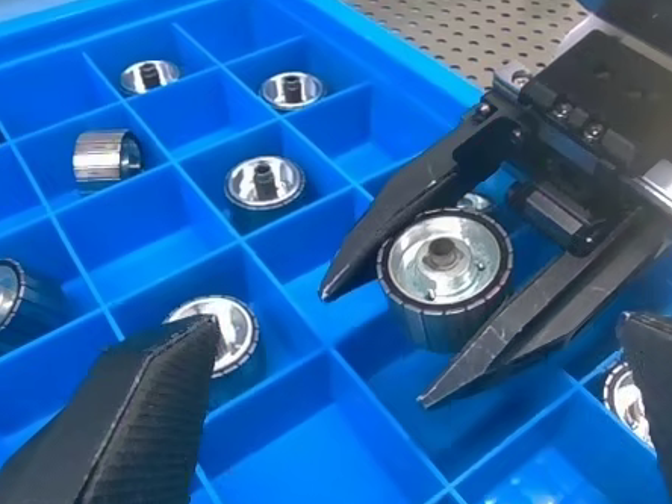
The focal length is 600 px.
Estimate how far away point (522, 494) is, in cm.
18.5
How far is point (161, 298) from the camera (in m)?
0.21
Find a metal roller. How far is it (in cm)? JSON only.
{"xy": [447, 267], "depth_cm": 16.0}
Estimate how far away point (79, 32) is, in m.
0.30
